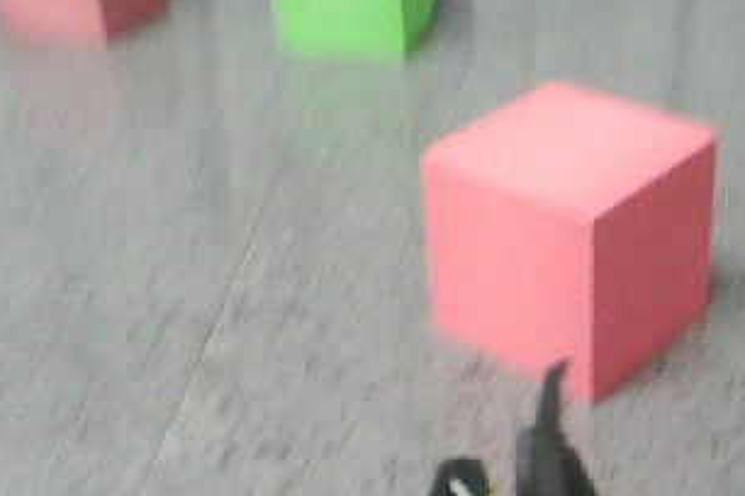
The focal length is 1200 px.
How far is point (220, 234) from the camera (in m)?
0.426
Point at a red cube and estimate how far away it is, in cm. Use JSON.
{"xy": [570, 203], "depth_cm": 31.3}
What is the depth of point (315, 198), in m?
0.448
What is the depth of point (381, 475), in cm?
31.4
